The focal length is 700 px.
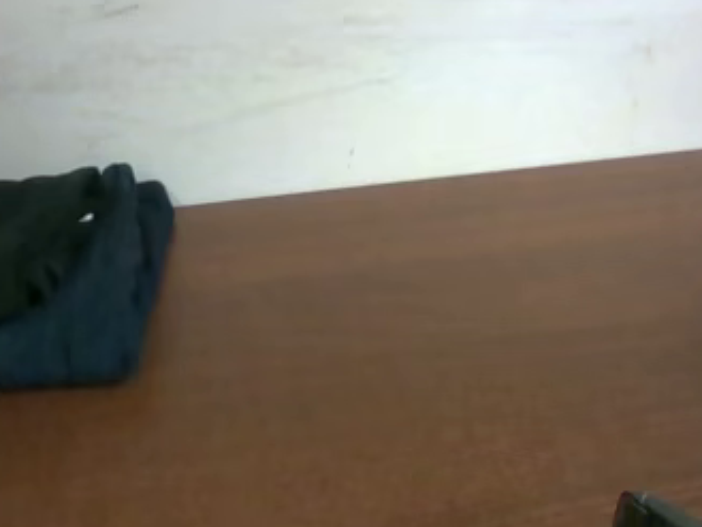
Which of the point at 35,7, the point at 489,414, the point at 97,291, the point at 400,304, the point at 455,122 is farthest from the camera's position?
the point at 455,122

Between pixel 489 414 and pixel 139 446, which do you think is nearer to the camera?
pixel 139 446

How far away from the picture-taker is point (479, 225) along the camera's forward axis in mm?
569

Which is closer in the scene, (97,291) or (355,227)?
(97,291)

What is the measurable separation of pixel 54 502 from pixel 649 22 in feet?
1.983

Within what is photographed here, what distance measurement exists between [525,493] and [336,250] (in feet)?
0.842

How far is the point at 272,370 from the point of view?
0.404m

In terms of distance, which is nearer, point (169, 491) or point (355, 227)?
point (169, 491)

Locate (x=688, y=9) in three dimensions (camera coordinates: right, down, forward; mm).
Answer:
(289, -219, 637)

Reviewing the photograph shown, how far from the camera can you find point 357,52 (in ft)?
1.939

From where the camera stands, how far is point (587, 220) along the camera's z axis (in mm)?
572

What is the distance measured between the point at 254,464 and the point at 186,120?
13.60 inches

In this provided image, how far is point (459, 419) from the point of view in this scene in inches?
14.43

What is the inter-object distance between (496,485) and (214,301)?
23.1cm

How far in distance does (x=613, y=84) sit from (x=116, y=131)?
0.443 m

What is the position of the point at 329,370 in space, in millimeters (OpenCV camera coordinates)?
(-13, 62, 404)

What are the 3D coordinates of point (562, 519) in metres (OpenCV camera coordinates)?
(0.091, 0.112, 0.309)

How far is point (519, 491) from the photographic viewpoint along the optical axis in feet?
1.063

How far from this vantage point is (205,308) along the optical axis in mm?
464

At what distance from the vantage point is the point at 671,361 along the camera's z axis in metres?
0.408

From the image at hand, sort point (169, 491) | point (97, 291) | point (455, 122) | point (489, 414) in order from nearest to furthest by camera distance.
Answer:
point (169, 491) < point (489, 414) < point (97, 291) < point (455, 122)

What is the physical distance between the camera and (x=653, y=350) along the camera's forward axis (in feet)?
1.374

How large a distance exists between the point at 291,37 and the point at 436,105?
0.468 feet
